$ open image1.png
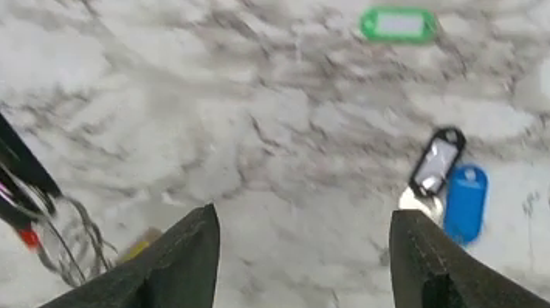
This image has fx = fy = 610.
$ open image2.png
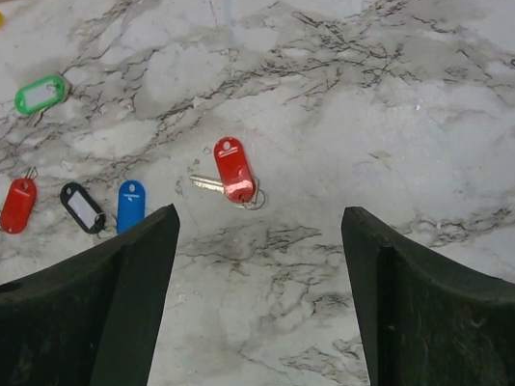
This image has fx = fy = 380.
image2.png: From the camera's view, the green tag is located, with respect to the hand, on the left.
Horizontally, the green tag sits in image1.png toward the right.
